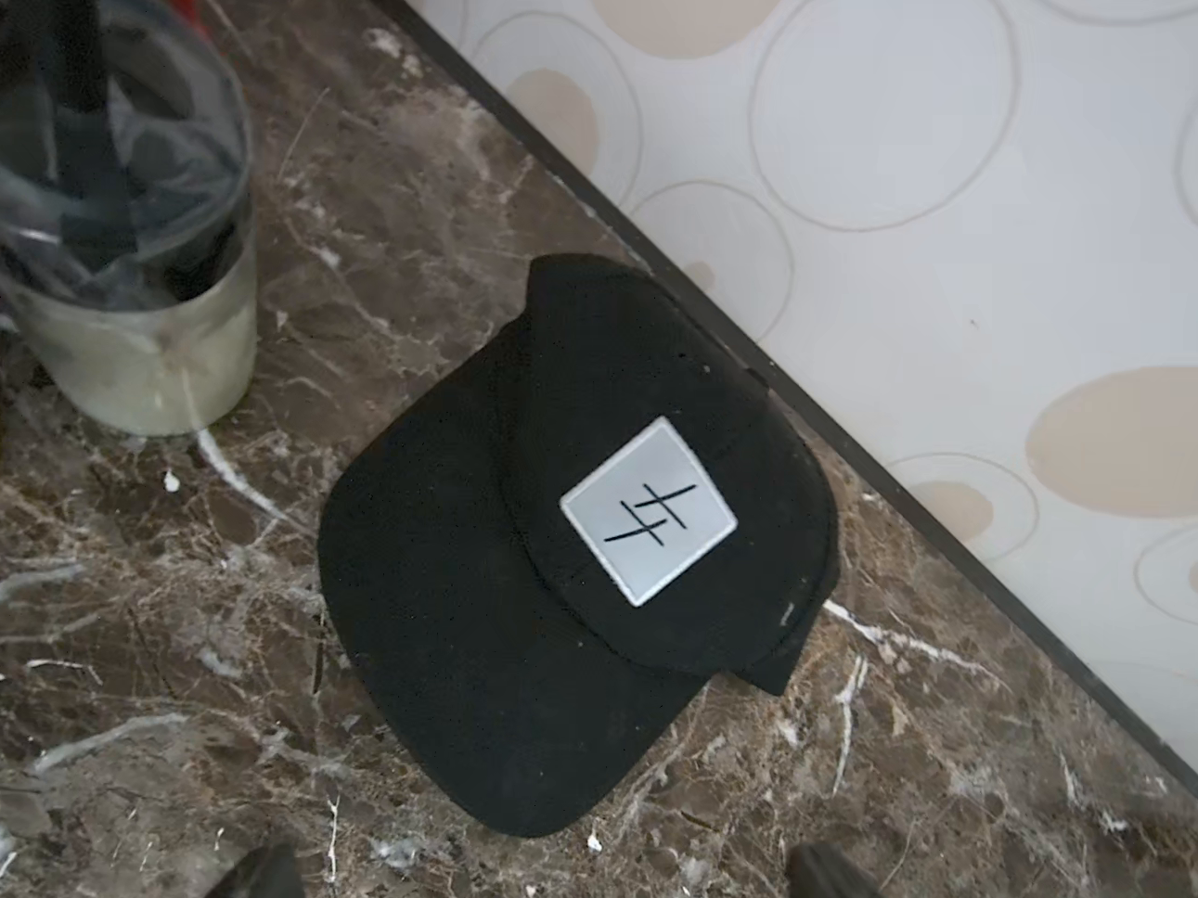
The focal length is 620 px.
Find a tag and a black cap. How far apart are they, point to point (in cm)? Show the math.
Tag: pixel (649, 513), depth ≈ 22.7 cm
Black cap: pixel (580, 529), depth ≈ 22.9 cm
Gap across the image ≈ 2.5 cm
Depth gap = 22.9 − 22.7 = 0.2 cm
Total distance = √(gap across the image² + depth gap²) = √(2.5² + 0.2²) = 2.5 cm
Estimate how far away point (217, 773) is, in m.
0.207
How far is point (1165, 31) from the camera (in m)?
0.212
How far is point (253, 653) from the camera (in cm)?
21.8
